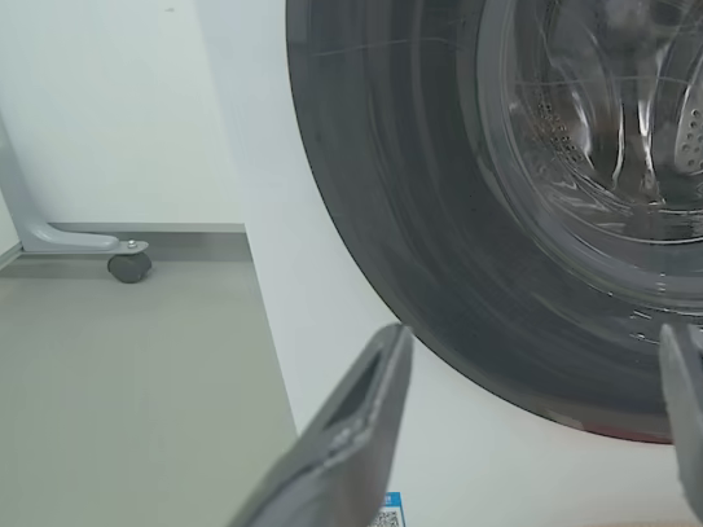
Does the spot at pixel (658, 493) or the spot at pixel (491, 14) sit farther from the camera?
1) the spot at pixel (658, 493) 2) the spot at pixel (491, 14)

1

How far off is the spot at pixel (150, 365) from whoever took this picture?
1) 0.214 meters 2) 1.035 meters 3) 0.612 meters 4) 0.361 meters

2

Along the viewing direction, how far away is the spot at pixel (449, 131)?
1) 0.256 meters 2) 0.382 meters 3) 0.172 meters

2

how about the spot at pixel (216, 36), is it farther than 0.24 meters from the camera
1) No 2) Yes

2

